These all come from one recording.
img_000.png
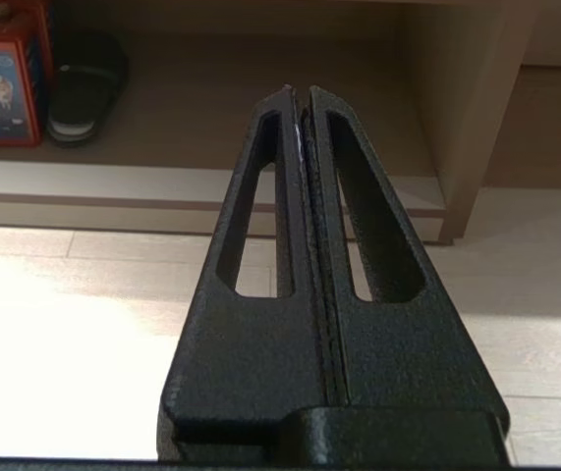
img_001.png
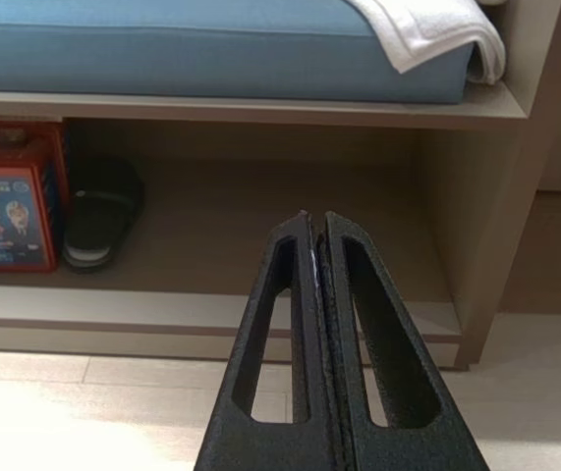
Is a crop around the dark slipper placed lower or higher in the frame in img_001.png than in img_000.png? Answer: Lower.
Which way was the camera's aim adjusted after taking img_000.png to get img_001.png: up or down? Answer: Up.
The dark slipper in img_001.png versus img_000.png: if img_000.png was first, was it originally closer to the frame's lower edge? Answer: No.
